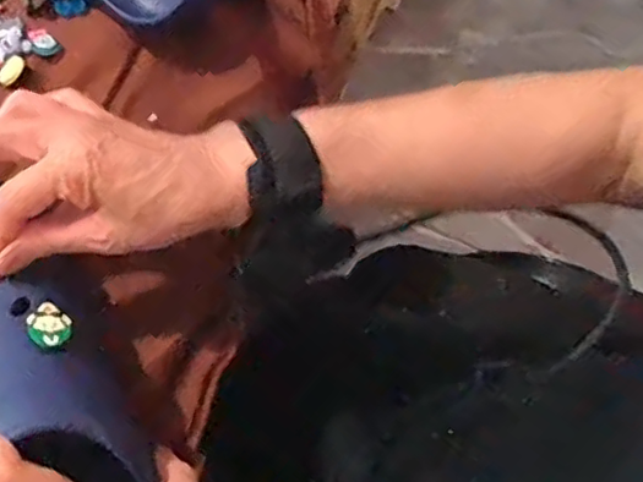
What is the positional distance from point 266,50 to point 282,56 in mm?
11

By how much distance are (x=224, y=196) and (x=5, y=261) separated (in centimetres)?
11.2

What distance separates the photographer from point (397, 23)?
3.968 feet

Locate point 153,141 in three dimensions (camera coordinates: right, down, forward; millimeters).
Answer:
(-81, -48, 358)

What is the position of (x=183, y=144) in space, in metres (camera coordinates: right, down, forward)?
(-0.068, -0.047, 0.362)

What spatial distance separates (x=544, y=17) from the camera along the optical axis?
49.05 inches

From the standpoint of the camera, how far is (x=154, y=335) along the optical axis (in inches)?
17.04

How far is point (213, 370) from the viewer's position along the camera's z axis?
435 mm

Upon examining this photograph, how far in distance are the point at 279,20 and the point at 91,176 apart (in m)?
0.207

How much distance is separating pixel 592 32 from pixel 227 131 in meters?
1.034

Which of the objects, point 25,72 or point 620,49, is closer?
point 25,72

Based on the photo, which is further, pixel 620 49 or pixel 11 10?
pixel 620 49

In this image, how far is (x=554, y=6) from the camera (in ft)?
4.103

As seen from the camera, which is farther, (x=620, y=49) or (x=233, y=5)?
(x=620, y=49)

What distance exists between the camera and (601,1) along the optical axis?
1274 millimetres

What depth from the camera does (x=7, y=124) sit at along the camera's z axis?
1.149 ft

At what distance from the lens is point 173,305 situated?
442 millimetres

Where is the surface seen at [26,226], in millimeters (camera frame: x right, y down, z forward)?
(-143, -7, 356)

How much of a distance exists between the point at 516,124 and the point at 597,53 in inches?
37.08

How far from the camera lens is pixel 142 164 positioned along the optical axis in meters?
0.348

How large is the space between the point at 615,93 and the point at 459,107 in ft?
0.229
